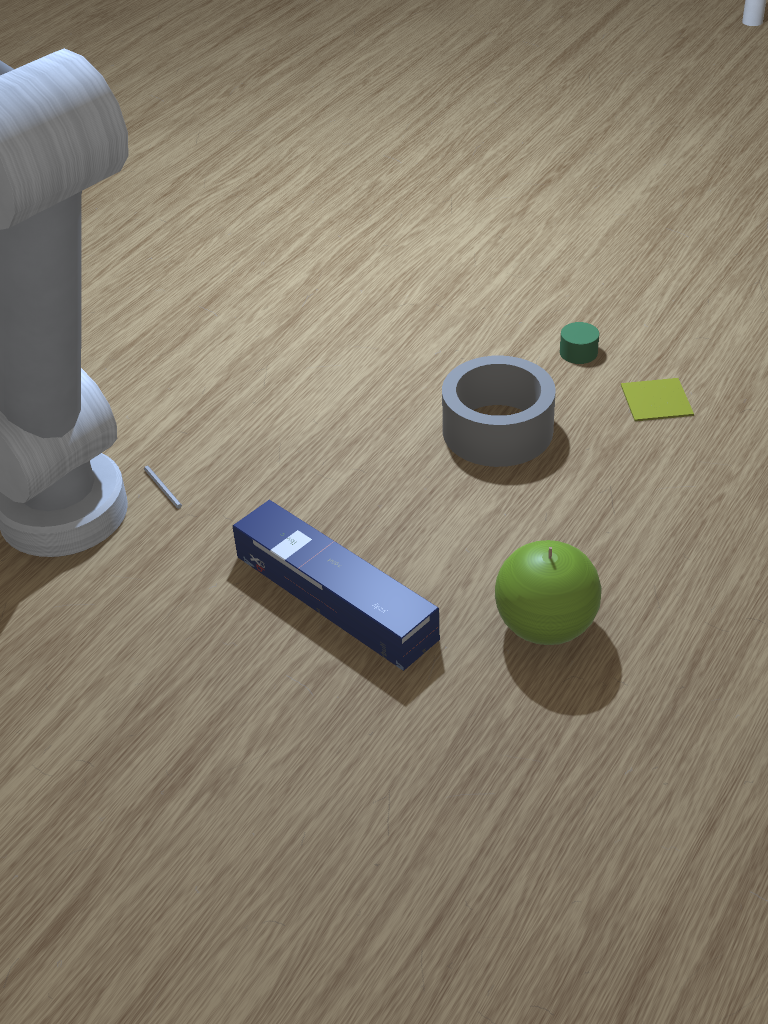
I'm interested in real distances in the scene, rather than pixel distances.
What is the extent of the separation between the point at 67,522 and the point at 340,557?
0.770 ft

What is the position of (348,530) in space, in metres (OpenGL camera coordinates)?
(-0.030, -0.016, -1.121)

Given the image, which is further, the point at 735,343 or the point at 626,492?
the point at 735,343

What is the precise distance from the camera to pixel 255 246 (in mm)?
1463

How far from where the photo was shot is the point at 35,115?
2.633 ft

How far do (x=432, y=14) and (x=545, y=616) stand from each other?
123.5cm

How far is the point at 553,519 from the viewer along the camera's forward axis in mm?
1120

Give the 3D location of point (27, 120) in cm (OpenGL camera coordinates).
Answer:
(-21.7, 23.8, -79.9)

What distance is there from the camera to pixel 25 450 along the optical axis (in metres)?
1.034

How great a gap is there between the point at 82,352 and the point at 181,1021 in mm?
727

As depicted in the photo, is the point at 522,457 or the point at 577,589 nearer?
the point at 577,589

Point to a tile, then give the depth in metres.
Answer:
(656, 399), 1.229 metres

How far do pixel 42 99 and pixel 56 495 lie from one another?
378 mm

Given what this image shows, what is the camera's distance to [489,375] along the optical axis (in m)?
1.213

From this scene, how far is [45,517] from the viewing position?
109.7 centimetres

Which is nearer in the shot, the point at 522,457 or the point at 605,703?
the point at 605,703

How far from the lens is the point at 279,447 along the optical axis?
1206 millimetres

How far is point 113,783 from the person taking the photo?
93.9 centimetres
